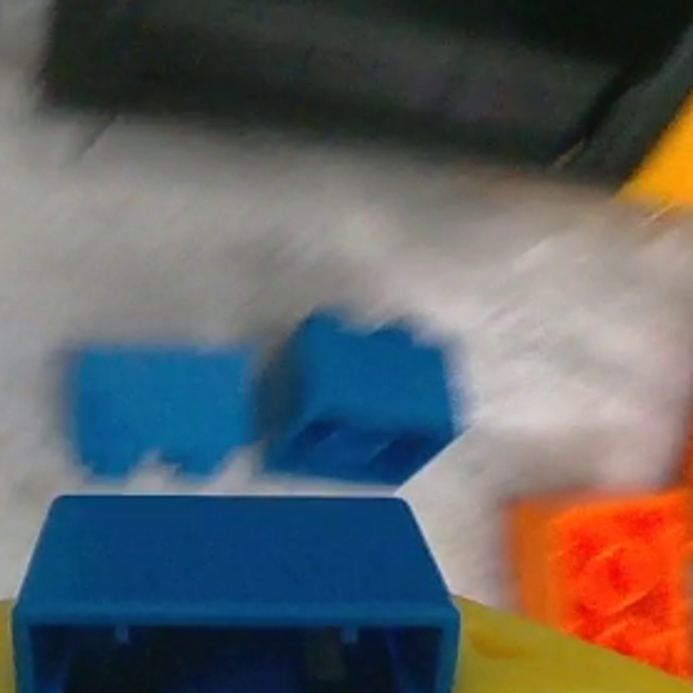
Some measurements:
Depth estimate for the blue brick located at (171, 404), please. 17.3 centimetres
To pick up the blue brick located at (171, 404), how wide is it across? 2.0 centimetres
